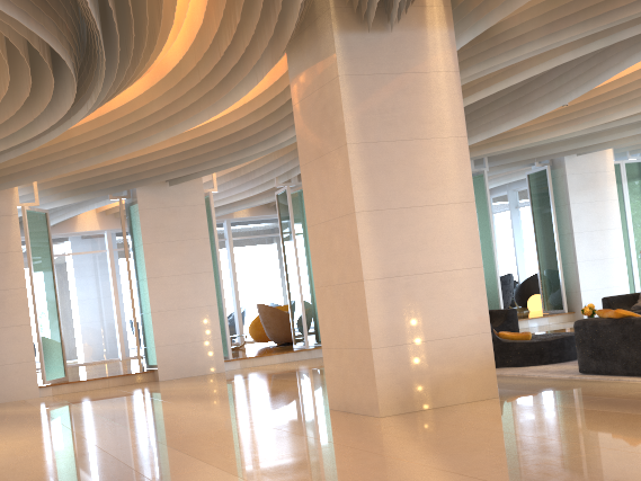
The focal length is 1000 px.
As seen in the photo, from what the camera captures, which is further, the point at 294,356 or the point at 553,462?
the point at 294,356

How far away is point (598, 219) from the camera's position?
21639 mm

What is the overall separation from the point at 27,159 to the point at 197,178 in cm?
397

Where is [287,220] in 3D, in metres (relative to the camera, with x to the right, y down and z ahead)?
(-0.65, -0.39, 19.74)

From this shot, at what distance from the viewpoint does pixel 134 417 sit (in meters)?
11.7

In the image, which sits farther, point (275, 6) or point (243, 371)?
point (243, 371)

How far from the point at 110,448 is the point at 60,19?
12.5 feet

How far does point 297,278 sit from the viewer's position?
19356 mm

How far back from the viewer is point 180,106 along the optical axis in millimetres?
12460

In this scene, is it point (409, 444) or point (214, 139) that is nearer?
point (409, 444)

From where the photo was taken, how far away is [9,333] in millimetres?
17296

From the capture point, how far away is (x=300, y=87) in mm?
10071

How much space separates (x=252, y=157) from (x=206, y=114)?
3.80 m

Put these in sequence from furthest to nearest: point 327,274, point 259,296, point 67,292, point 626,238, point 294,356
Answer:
1. point 259,296
2. point 67,292
3. point 626,238
4. point 294,356
5. point 327,274

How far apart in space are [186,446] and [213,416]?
7.39 ft

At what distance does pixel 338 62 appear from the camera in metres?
9.18

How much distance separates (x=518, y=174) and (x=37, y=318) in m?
12.8

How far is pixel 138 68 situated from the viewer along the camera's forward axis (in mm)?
11121

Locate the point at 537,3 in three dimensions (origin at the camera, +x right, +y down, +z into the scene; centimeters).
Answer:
(222, -242, 1042)

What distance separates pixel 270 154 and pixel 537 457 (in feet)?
42.3

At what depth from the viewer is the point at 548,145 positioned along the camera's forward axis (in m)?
20.5

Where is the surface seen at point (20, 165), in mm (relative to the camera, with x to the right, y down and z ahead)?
(-4653, -1166, 15509)

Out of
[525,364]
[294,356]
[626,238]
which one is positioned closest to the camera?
[525,364]
